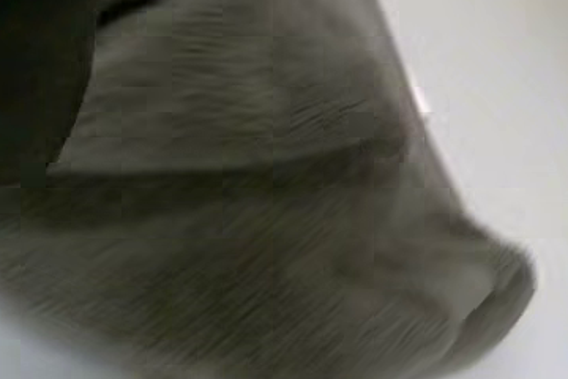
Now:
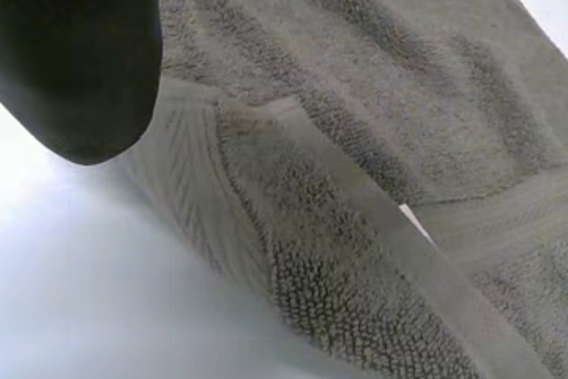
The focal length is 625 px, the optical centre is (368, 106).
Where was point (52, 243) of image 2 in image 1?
out of view
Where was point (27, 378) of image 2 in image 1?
out of view
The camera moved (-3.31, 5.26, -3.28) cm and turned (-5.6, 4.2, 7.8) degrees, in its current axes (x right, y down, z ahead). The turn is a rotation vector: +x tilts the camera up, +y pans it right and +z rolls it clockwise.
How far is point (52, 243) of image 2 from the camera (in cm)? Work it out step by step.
In image 1: out of view, so can't triangulate
Estimated depth ≈ 24.5 cm
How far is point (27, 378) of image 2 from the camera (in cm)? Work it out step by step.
In image 1: out of view, so can't triangulate
Estimated depth ≈ 21.6 cm
